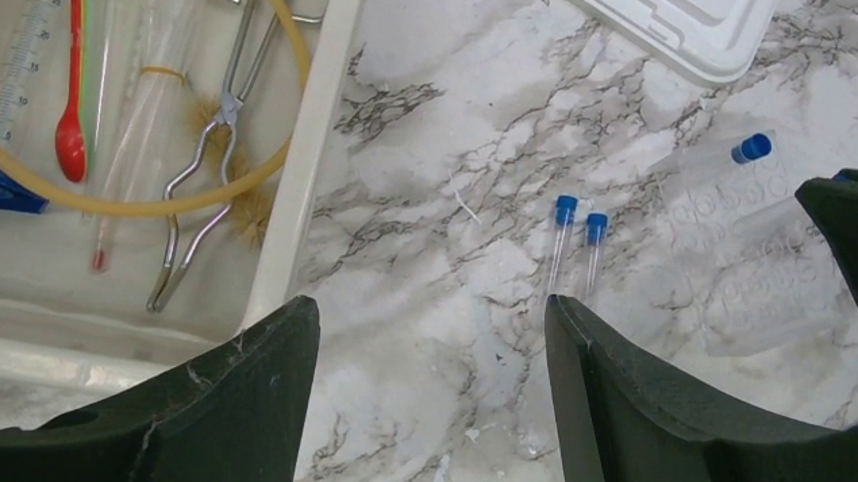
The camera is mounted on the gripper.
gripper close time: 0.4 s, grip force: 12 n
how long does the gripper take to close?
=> it takes 0.4 s to close.
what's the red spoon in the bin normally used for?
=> it's normally used for scooping or stirring small amounts of stuff.
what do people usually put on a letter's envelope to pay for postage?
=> a stamp
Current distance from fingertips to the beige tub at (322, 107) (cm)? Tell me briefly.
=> 9.5 centimetres, roughly.
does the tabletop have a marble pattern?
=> yes, it's white with grey marble-like veins.
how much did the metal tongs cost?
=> i can't tell the price of the tongs from a photo.
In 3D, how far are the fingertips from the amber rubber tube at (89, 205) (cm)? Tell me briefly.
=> It measures 21.7 centimetres.
